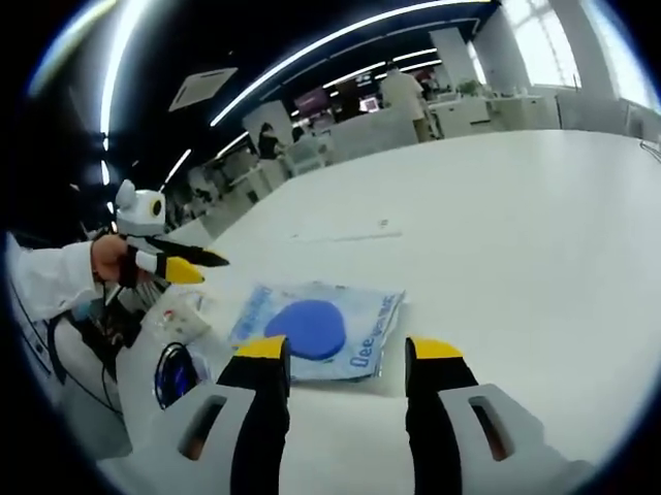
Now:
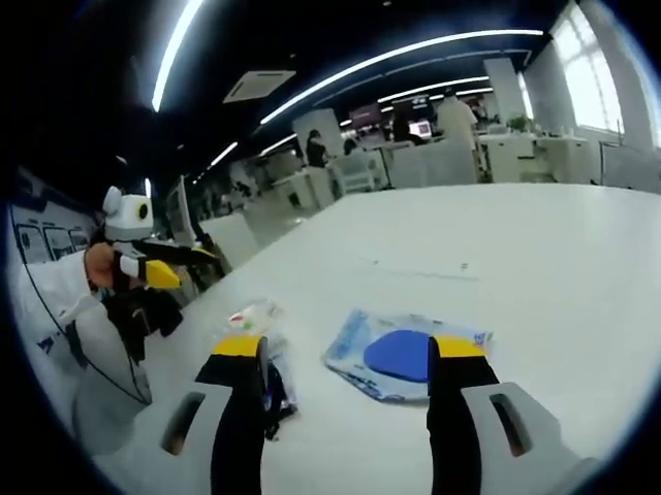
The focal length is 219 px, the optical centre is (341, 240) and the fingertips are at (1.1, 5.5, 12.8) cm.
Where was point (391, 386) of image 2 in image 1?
[293, 365]
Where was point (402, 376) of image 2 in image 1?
[300, 354]
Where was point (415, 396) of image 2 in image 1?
[309, 376]
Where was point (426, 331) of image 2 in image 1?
[328, 299]
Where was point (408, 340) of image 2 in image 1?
[311, 311]
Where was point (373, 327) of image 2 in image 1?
[276, 301]
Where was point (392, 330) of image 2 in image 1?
[294, 301]
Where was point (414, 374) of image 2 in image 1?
[313, 351]
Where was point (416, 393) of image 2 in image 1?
[313, 372]
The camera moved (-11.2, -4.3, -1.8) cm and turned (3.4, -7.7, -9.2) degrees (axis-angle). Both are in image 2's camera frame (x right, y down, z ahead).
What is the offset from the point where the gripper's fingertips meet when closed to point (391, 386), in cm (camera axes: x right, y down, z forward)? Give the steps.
Same point in image 1: (293, 365)
Lens distortion: too large to triangulate
Depth by eye ≈ 21.5 cm
Right of the camera ≈ 6.0 cm
Down from the camera ≈ 17.4 cm
Offset = (right, down, depth) - fingertips = (6.0, 17.4, 21.5) - (1.1, 5.5, 12.8) = (4.9, 11.9, 8.7) cm
Between the fingers? no
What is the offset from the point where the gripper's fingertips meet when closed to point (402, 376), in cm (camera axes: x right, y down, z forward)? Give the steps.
Same point in image 1: (300, 354)
Lens distortion: too large to triangulate
Depth by eye ≈ 22.1 cm
Right of the camera ≈ 7.3 cm
Down from the camera ≈ 16.5 cm
Offset = (right, down, depth) - fingertips = (7.3, 16.5, 22.1) - (1.1, 5.5, 12.8) = (6.2, 11.0, 9.3) cm
Between the fingers? no
